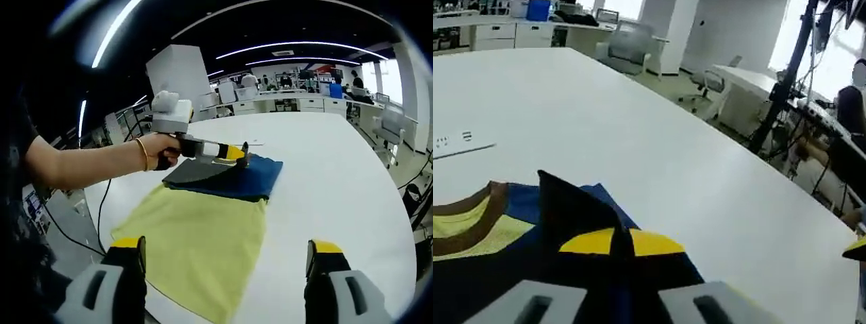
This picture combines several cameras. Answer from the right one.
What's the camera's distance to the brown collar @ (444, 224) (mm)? 138
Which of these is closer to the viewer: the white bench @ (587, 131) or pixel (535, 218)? pixel (535, 218)
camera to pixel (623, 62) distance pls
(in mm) 2344
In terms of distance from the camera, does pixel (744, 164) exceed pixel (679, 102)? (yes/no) No
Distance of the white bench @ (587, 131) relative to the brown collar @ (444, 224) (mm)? 257
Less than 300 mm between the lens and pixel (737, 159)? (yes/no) No
